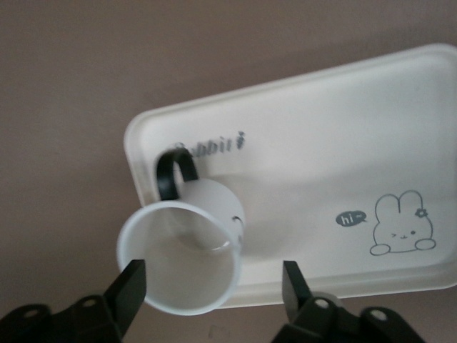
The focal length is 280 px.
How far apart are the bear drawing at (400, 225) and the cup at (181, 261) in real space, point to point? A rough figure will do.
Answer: Just about 21 centimeters.
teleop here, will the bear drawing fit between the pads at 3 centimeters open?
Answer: no
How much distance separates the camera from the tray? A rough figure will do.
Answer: I'd say 25 centimeters.
